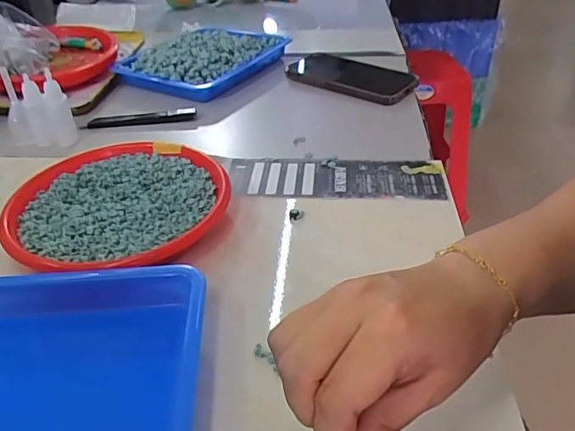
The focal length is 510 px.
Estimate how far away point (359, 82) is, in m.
0.65
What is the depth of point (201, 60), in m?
0.67
